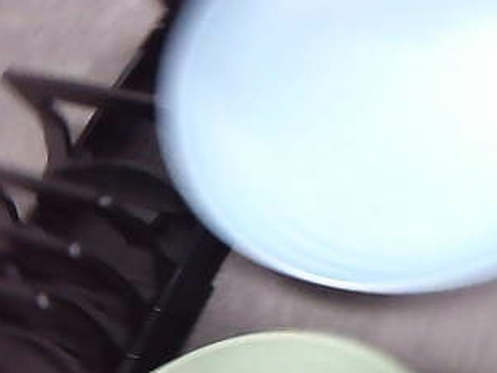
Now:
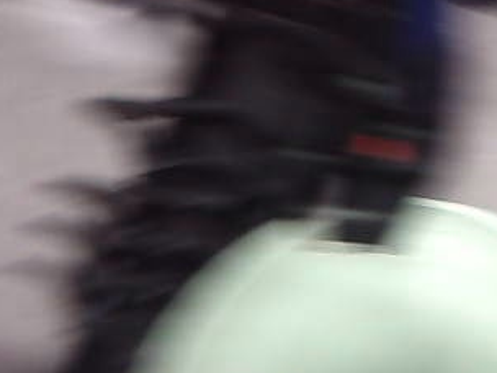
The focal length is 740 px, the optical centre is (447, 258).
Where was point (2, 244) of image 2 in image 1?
out of view
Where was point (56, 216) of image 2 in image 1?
out of view
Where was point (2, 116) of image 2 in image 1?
out of view
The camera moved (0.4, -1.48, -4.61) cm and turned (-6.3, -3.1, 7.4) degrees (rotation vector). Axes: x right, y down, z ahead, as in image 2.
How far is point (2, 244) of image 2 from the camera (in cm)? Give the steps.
Match in image 1: out of view, so can't triangulate
Depth by eye ≈ 50.5 cm
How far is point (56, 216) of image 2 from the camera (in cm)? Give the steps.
Match in image 1: out of view, so can't triangulate
Depth by eye ≈ 49.2 cm
